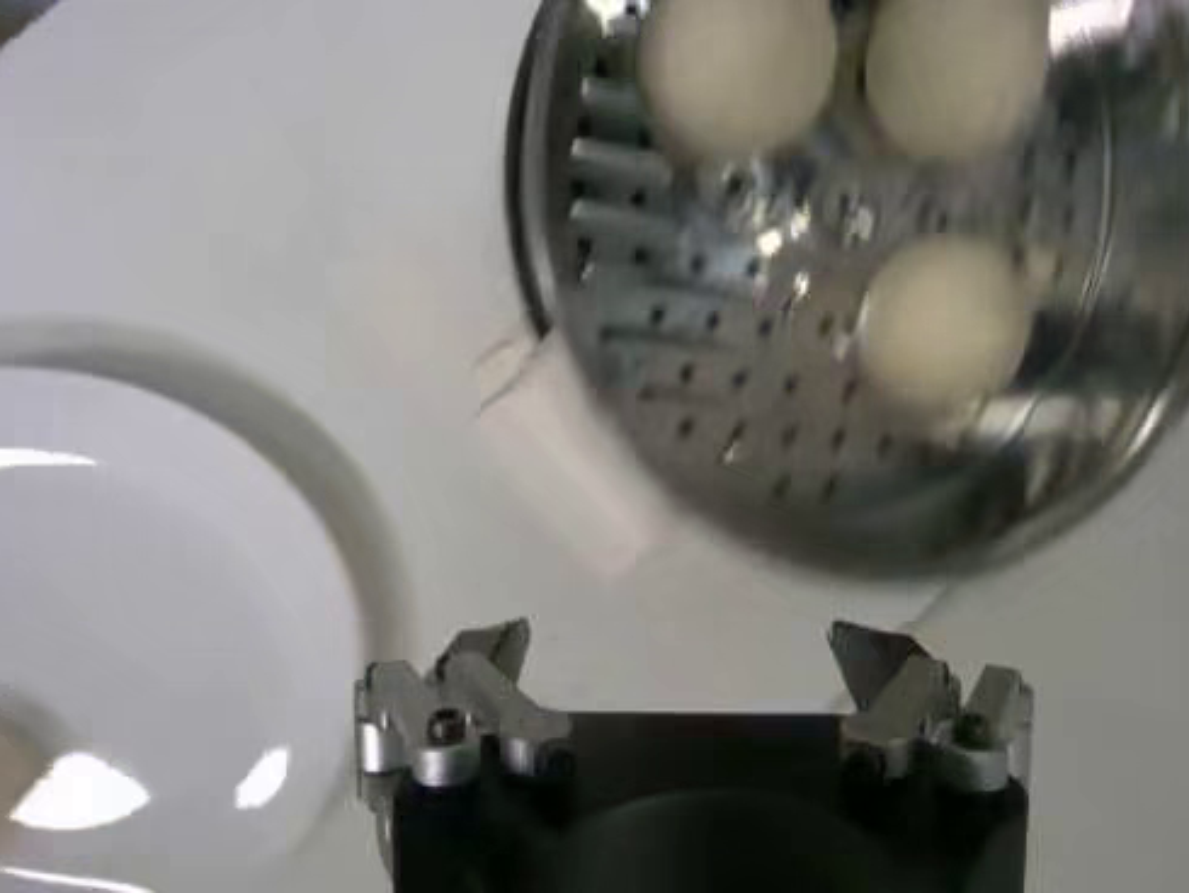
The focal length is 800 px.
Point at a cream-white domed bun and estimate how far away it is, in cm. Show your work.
Pixel: (736, 54)
Opposite edges: (639, 80), (833, 80)
Size in the image = 833 - 639 = 194 px
Actual size ≈ 7.2 cm
Distance from the camera = focal length * actual size / size in the image = 800 * 7.2 / 194 = 29.7 cm
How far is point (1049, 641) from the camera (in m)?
0.582
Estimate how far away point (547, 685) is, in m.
0.511
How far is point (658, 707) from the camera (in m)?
0.537
